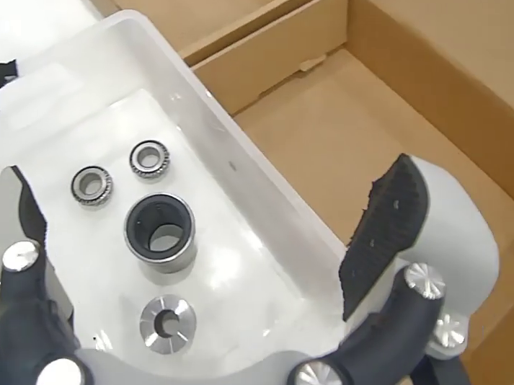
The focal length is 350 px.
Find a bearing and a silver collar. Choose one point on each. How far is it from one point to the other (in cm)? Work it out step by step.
Bearing: pixel (92, 187), depth ≈ 32.9 cm
Silver collar: pixel (166, 324), depth ≈ 24.3 cm
Difference in the image plane ≈ 12.0 cm
Depth difference = 32.9 - 24.3 = 8.6 cm
Total distance = √(difference in the image plane² + depth difference²) = √(12.0² + 8.6²) = 14.8 cm
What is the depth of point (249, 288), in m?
0.287
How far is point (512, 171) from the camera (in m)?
0.293
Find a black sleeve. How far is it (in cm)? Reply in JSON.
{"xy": [160, 234], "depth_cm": 29.8}
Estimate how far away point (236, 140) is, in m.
0.247
